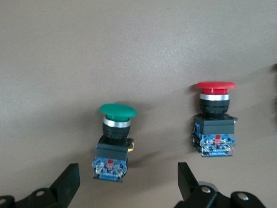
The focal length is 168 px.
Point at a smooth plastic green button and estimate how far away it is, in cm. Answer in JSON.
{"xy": [118, 111], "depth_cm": 16.8}
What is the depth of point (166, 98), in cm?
19.3
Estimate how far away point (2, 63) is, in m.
0.185
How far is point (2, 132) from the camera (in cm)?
19.4
